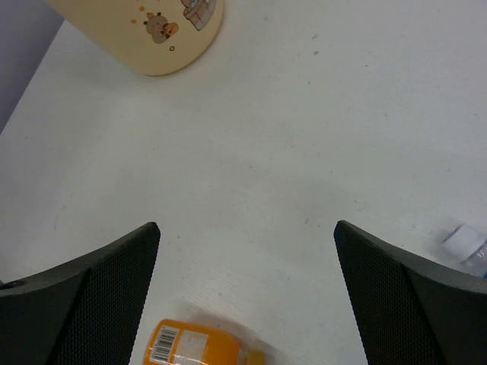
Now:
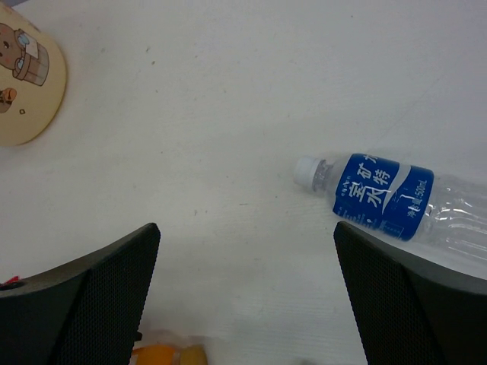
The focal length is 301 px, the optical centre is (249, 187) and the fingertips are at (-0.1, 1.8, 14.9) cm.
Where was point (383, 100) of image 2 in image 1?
out of view
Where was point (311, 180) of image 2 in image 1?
[468, 256]
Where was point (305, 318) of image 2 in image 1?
out of view
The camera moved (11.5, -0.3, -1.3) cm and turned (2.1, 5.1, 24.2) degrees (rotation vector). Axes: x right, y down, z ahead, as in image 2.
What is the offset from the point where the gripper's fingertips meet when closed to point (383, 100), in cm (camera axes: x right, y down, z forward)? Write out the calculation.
Same point in image 1: out of view, so can't triangulate
Depth ≈ 31.2 cm
Right of the camera = (x − centre x) × depth / focal length = (383 − 249) × 31.2 / 301 = 13.9 cm
Down from the camera = (y − centre y) × depth / focal length = (100 − 187) × 31.2 / 301 = -9.0 cm
Offset = (right, down, depth) − fingertips = (13.9, -9.0, 31.2) − (-0.1, 1.8, 14.9) = (14.0, -10.8, 16.3) cm
Is that point where the fingertips would close? no
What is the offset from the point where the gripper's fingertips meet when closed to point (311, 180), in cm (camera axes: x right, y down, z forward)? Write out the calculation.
Same point in image 1: (468, 256)
Lens distortion: small
Without the rotation = (468, 256) rotated by (-2.1, -5.1, -24.2) degrees = (441, 177)
Disparity in x = 441 − 311 = 130 px
Pixels from centre = 441 − 249 = 192 px
Depth = (focal length × move right − pixels from centre × move ahead) / disparity = (301 × 11.5 − 192 × (-1.3)) / 130 = (3461.5 − (-249.6)) / 130 = 3711.1 / 130 = 28.5 cm
Right of the camera = (x − centre x) × depth / focal length = (311 − 249) × 28.5 / 301 = 5.9 cm
Down from the camera = (y − centre y) × depth / focal length = (180 − 187) × 28.5 / 301 = -0.7 cm
Offset = (right, down, depth) − fingertips = (5.9, -0.7, 28.5) − (-0.1, 1.8, 14.9) = (6.0, -2.5, 13.6) cm
Is that point where the fingertips would close? no
